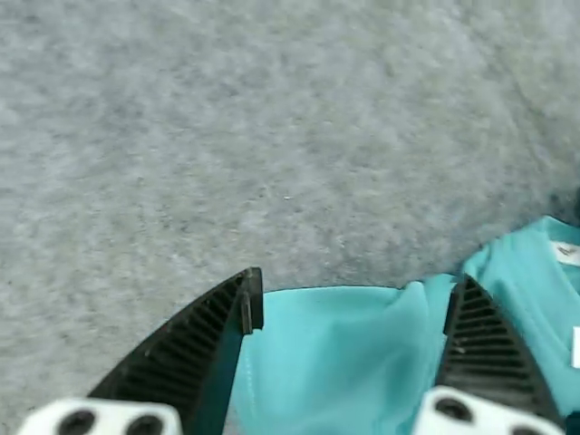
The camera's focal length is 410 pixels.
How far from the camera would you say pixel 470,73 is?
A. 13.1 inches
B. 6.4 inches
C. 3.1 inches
B

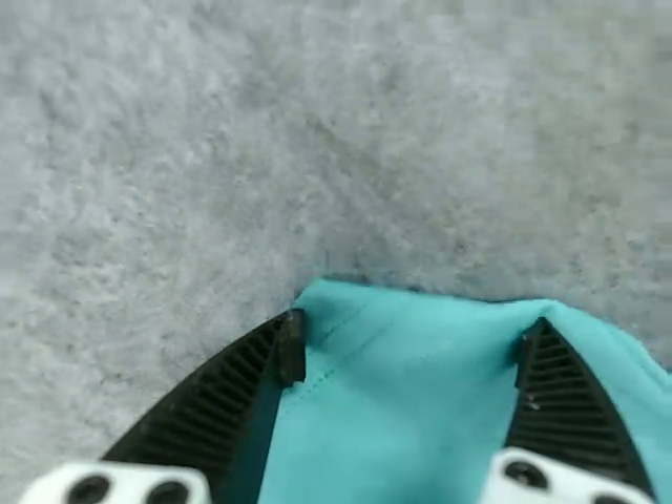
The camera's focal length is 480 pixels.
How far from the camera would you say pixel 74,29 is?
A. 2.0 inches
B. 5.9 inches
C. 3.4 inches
C

